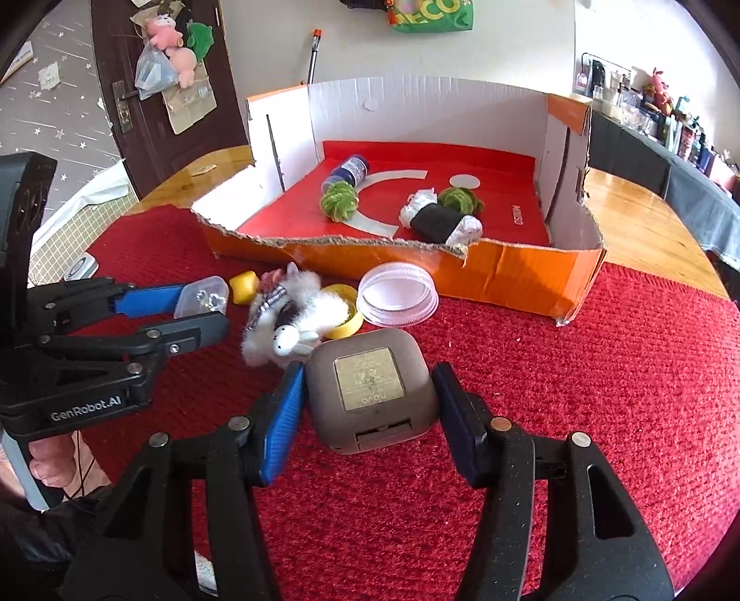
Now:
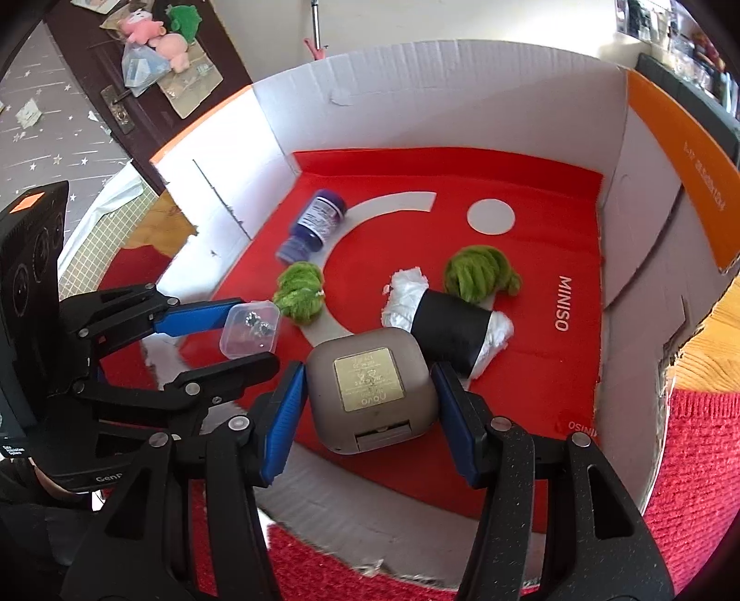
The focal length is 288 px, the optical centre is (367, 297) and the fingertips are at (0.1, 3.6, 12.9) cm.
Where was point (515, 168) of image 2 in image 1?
[480, 157]
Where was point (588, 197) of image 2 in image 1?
[528, 174]
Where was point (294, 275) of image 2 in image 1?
[340, 186]
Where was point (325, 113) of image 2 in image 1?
[357, 114]
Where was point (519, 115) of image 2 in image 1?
[484, 122]
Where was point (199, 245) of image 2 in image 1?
[253, 175]
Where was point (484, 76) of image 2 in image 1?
[464, 99]
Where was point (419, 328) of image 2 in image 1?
[422, 215]
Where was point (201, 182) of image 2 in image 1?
[267, 134]
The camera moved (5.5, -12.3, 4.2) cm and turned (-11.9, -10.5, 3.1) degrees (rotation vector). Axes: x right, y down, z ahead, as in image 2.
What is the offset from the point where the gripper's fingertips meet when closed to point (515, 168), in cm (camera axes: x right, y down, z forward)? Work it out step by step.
In image 1: (480, 157)
Lens distortion: too large to triangulate
Depth: about 16.6 cm
Right of the camera: about 10.3 cm
Down from the camera: about -9.0 cm
From the fingertips = (right, down, depth) - fingertips = (10.3, -9.0, 16.6) - (0.1, 3.6, 12.9) = (10.2, -12.6, 3.7) cm
Is that point where the fingertips would close? no
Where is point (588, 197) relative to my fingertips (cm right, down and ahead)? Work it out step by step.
In image 1: (528, 174)
Lens distortion: too large to triangulate
Depth: about 14.7 cm
Right of the camera: about 15.4 cm
Down from the camera: about -7.0 cm
From the fingertips = (right, down, depth) - fingertips = (15.4, -7.0, 14.7) - (0.1, 3.6, 12.9) = (15.3, -10.6, 1.8) cm
Is that point where the fingertips would close? no
